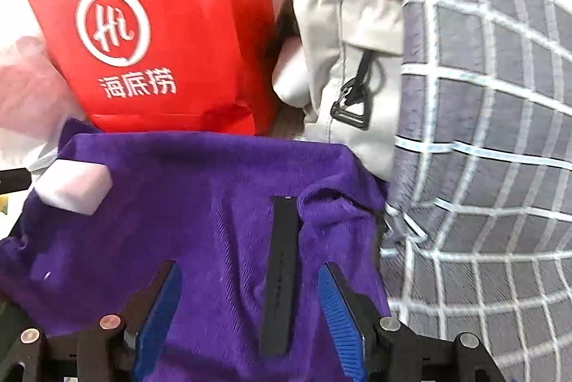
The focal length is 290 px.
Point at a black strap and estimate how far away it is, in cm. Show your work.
Pixel: (282, 273)
Endpoints: (265, 277), (296, 280)
Apparent size = sqrt((296 - 265)^2 + (280 - 277)^2) = 31 px
Actual size: about 2.3 cm
Depth = focal length * actual size / apparent size = 290 * 2.3 / 31 = 21.5 cm
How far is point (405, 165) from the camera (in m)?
0.150
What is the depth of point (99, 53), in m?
0.227
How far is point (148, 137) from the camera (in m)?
0.283
